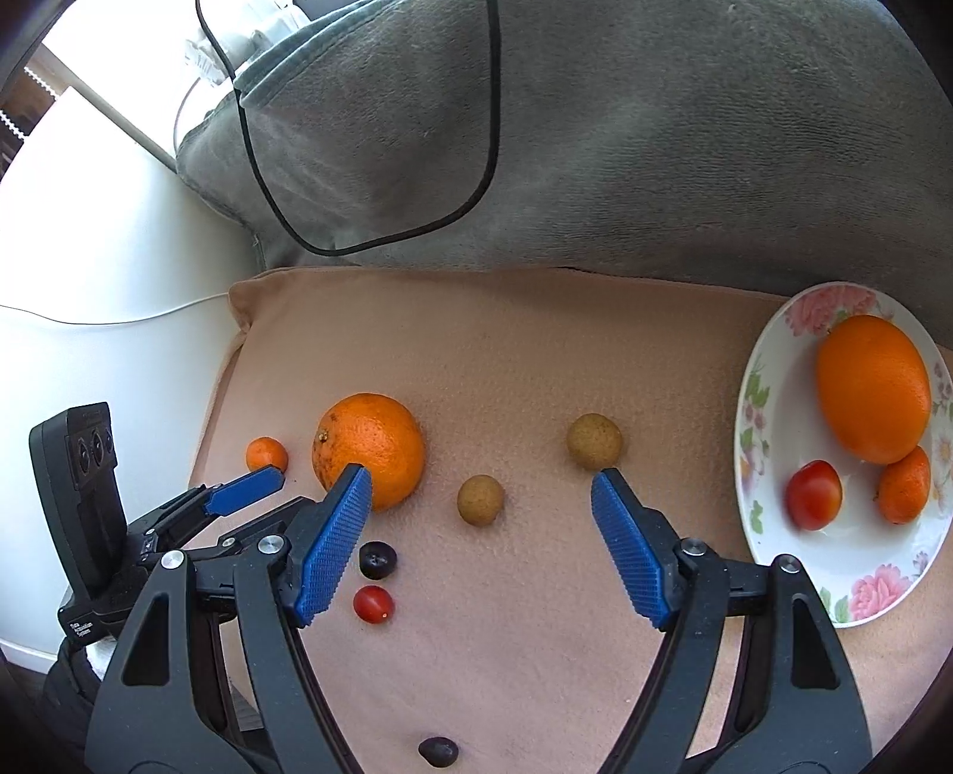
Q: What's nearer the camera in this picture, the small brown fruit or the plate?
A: the plate
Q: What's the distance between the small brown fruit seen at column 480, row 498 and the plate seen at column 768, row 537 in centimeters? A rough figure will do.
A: 14 centimetres
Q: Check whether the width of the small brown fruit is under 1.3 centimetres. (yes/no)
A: no
